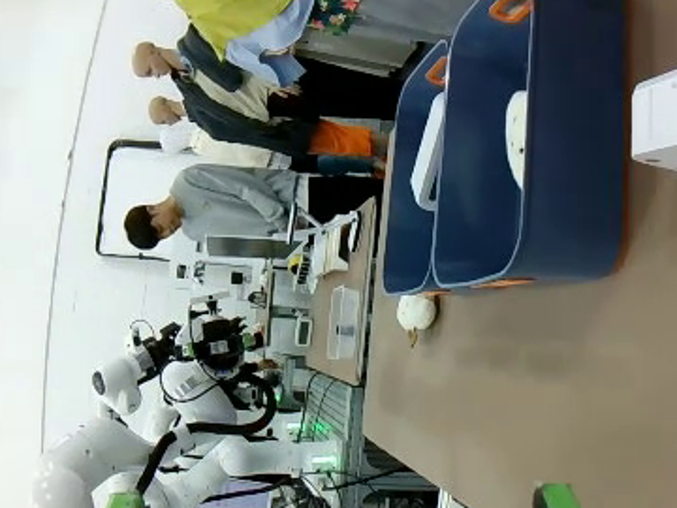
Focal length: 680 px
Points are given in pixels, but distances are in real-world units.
Pixel (634, 251) lies at a distance from pixel (553, 36) of about 178 mm.
The camera's distance to pixel (512, 396) is greater than its distance to pixel (634, 251) by 178 mm.
The estimated depth of pixel (337, 418) from the camera is 2409 mm.
From the lens, pixel (27, 396) is about 4715 mm away.
Pixel (512, 396) lies at a distance from pixel (598, 294) of about 178 mm.
The camera's distance to pixel (598, 294) comes out to 535 mm.
